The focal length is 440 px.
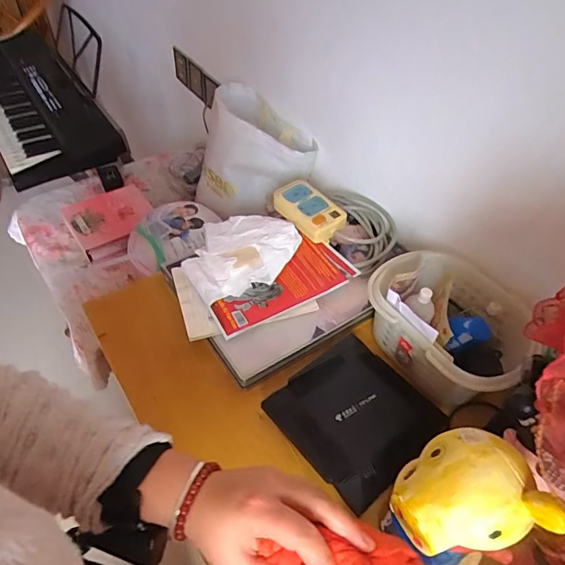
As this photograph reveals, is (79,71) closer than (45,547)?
No

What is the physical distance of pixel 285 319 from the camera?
2.172 ft

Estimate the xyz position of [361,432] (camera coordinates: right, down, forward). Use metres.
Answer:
(0.096, 0.183, 0.540)

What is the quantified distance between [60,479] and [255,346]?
0.323 m

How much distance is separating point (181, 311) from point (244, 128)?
425 millimetres

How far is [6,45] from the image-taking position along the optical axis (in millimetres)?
1392

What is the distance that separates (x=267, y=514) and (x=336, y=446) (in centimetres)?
23.7

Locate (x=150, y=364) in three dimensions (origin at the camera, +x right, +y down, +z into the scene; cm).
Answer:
(-19.1, 11.8, 63.8)

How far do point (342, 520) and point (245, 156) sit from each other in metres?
0.710

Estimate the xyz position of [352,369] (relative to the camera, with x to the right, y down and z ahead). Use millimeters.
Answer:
(96, 118, 603)

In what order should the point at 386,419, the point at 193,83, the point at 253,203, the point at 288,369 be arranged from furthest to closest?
the point at 193,83 > the point at 253,203 > the point at 288,369 > the point at 386,419

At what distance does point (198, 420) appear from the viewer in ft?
1.979

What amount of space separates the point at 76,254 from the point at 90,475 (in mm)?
772

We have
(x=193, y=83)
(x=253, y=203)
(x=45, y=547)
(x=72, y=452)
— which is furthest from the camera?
(x=193, y=83)

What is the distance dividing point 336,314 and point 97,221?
25.32 inches

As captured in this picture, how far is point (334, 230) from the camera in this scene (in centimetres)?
75.0

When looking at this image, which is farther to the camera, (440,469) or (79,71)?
(79,71)

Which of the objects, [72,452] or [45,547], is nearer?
[45,547]

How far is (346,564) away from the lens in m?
0.306

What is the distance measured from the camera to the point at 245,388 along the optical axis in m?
0.616

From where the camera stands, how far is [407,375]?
0.622 meters

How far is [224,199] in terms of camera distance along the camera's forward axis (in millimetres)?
938

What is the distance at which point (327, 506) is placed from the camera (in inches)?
12.88
